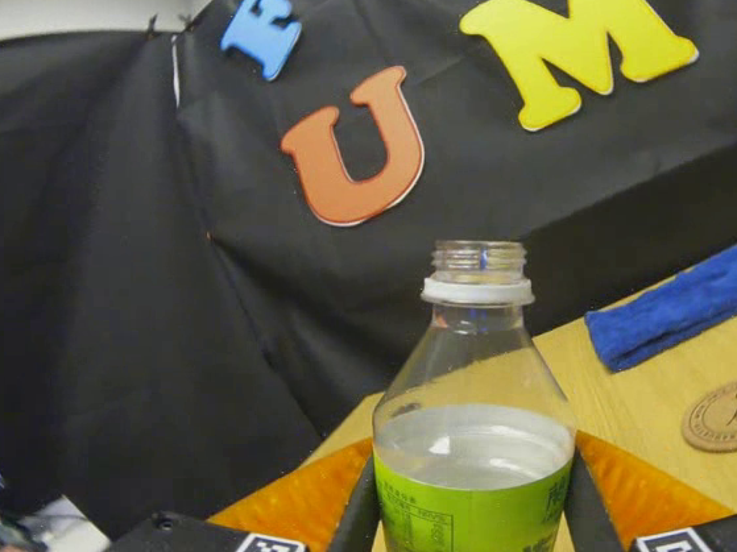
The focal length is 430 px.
(1) How much is the distance from the spot at 572,320 to the spot at 499,236? Report lengths in centimetres. Roughly is fine. Say it as you would aloud.
Solution: Nineteen centimetres.
(2) The spot at 625,310 and the spot at 409,106: which is further from the camera?
Solution: The spot at 409,106.
(3) Which is further off, the spot at 409,501 or the spot at 222,233?
Solution: The spot at 222,233.
(4) please estimate depth for the spot at 505,41
Report lengths in centimetres. Roughly is fine. Say it as you would aloud.
Solution: Fifty-six centimetres.
(5) depth of the spot at 499,236
Report lengths in centimetres. Roughly is fine. Say it as you would aloud.
Solution: Sixty-one centimetres.
